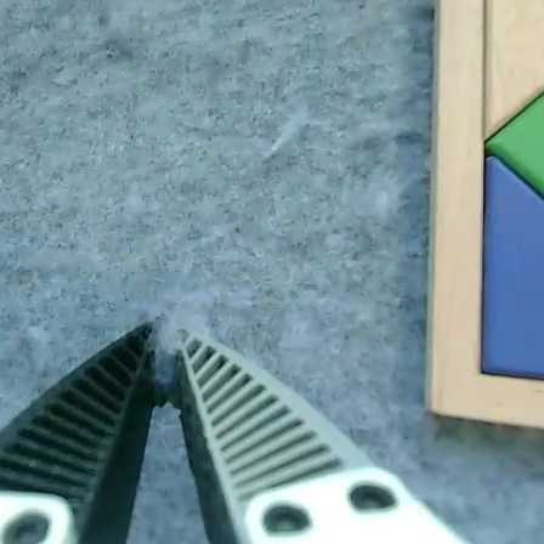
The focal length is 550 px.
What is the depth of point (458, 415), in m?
0.119
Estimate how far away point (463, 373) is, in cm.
12.0
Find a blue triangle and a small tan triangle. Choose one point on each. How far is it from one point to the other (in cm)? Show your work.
Blue triangle: at (532, 247), depth ≈ 11.9 cm
Small tan triangle: at (532, 30), depth ≈ 12.8 cm
Offset in the image plane ≈ 5.1 cm
Depth offset = 12.8 - 11.9 = 0.9 cm
Straight-line distance = √(offset in the image plane² + depth offset²) = √(5.1² + 0.9²) = 5.2 cm
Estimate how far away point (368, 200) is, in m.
0.137
